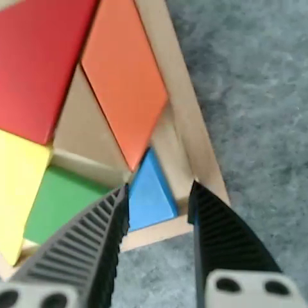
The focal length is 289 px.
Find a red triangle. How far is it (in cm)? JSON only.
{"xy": [15, 63], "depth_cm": 10.8}
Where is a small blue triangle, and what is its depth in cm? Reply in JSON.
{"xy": [149, 199], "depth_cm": 13.5}
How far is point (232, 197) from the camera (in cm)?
13.9
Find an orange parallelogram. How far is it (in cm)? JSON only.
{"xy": [124, 84], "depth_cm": 11.2}
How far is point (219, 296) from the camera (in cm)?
6.8
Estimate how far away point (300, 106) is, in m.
0.122
